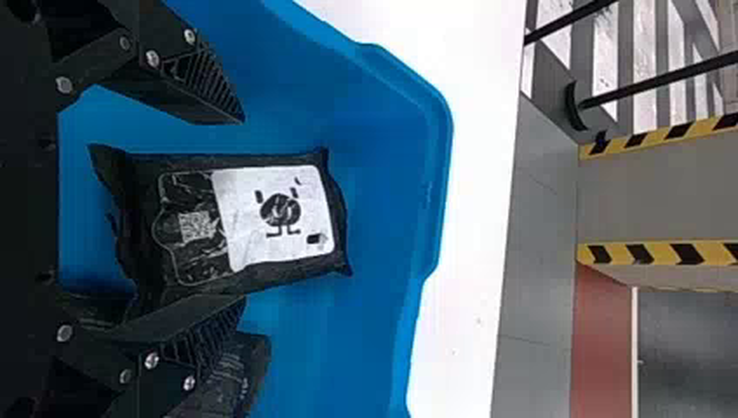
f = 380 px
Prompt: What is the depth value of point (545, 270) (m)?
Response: 1.911 m.

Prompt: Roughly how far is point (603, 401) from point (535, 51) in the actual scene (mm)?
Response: 2059 mm.

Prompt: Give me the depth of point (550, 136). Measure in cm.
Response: 211.6 cm.

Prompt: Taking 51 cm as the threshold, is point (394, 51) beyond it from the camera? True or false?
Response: False.

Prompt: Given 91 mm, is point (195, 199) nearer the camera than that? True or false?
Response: False.

